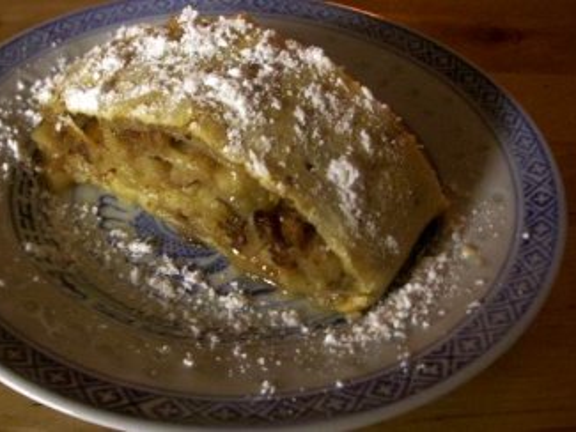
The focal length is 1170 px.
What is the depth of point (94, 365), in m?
0.300
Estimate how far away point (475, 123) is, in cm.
37.0
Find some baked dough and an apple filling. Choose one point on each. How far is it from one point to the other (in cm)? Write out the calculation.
Baked dough: pixel (247, 151), depth ≈ 32.4 cm
Apple filling: pixel (194, 197), depth ≈ 35.2 cm
Gap in the image plane ≈ 2.0 cm
Depth gap = 35.2 − 32.4 = 2.8 cm
Distance = √(gap in the image plane² + depth gap²) = √(2.0² + 2.8²) = 3.4 cm
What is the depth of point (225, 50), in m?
0.350
